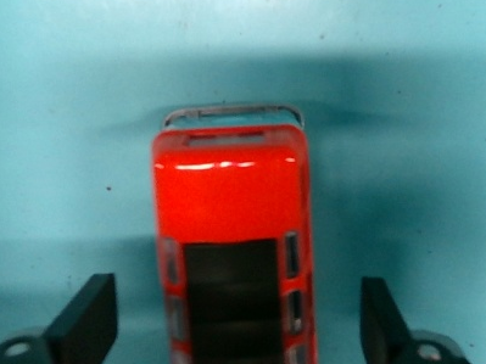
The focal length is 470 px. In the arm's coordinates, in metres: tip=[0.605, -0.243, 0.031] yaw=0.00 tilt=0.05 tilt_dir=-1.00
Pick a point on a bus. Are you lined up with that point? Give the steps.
Bus: pixel (233, 217)
Where the gripper would land: (242, 293)
Offset right in the picture ≈ -0.001 m
Offset up in the picture ≈ 0.037 m
Picture right, in the arm's axes = (cos(yaw), sin(yaw)) = (cos(0.00), sin(0.00)) = (1.000, 0.000)
Picture up, in the arm's axes = (-sin(yaw), cos(yaw)) = (0.000, 1.000)
Move = offset right × picture right + offset up × picture up = -0.001 × (1.000, 0.000) + 0.037 × (0.000, 1.000) = (-0.001, 0.037) m
Target = tip + move = (0.605, -0.243) + (-0.001, 0.037) = (0.604, -0.206) m
Distance to move = √((-0.001)² + 0.037²) = 0.037 m
Lined up (within 0.02 m)? 0.037 ≥ 0.02, so no
